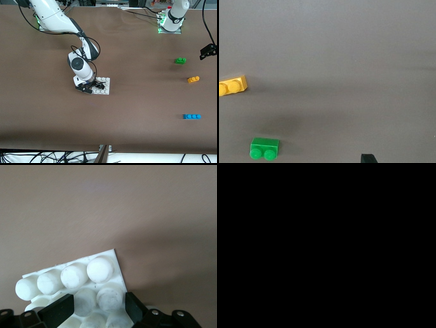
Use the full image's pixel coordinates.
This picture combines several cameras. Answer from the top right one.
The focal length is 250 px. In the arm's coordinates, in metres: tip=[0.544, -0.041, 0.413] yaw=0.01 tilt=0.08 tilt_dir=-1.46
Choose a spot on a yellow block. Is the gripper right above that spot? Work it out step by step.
Yellow block: at (230, 85)
Spot straight below the gripper: (299, 63)
Gap right in the picture ≈ -0.149 m
Gap up in the picture ≈ -0.039 m
Picture right, in the arm's axes = (cos(yaw), sin(yaw)) = (cos(0.01), sin(0.01)) = (1.000, 0.010)
Picture up, in the arm's axes = (-sin(yaw), cos(yaw)) = (-0.010, 1.000)
Move = gap right * picture right + gap up * picture up = -0.149 * (1.000, 0.010) + (-0.039) * (-0.010, 1.000) = (-0.149, -0.040) m
New position = tip + move = (0.544, -0.041) + (-0.149, -0.040) = (0.395, -0.081) m
Distance to move = sqrt((-0.149)^2 + (-0.040)^2) = 0.154 m
Lined up (within 0.02 m)? 0.154 >= 0.02, so no
